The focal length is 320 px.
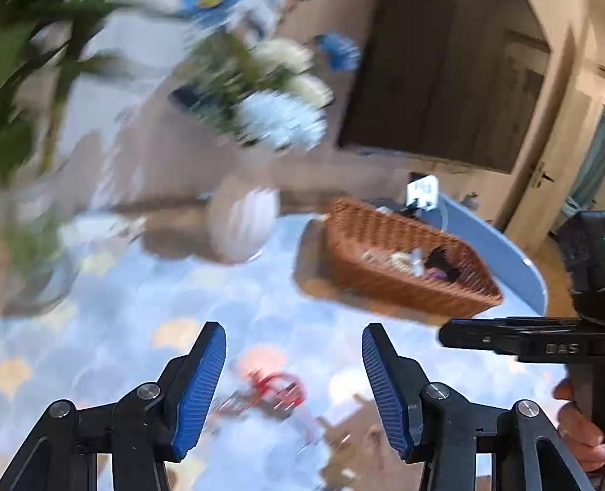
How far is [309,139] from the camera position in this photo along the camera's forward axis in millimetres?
344

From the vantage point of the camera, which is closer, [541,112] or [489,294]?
[489,294]

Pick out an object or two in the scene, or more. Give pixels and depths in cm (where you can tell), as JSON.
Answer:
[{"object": "brown wicker basket", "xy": [365, 229], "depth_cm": 54.6}, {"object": "red string bracelet", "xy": [274, 391]}]

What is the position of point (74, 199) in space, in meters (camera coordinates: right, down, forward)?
(-0.313, -0.063, 0.353)

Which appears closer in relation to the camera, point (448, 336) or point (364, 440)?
point (448, 336)

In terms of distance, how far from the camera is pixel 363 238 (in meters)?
0.548

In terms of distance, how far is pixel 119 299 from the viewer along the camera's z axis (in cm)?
31.6

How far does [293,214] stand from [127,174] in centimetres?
28.5

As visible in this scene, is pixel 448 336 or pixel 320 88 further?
pixel 320 88

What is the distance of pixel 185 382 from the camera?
0.264 feet

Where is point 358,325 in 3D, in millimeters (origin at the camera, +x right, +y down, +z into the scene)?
(71, 100, 389)

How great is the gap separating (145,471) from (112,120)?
0.407 metres

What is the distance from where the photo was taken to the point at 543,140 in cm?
133.2

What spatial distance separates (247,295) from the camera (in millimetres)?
384

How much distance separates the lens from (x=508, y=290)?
587mm

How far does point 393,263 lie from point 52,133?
0.474 metres

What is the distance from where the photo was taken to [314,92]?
0.335 m

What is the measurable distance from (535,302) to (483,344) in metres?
0.520
